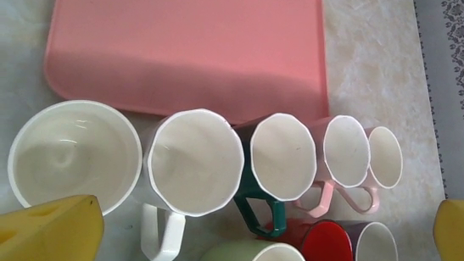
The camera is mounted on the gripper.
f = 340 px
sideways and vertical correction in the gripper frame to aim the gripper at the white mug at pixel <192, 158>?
7.0 cm left and 11.8 cm down
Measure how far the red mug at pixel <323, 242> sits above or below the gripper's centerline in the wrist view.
25.6 cm down
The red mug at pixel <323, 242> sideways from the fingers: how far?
6.5 cm right
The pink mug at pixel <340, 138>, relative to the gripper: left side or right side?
right
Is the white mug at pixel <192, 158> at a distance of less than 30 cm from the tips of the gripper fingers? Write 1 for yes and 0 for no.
1
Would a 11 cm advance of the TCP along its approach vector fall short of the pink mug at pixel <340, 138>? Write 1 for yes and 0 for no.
1
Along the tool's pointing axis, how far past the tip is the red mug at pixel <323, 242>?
20.3 cm
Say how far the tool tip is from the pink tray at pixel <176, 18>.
35.3 cm
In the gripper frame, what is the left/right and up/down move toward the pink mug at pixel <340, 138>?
8.9 cm right and 15.9 cm down
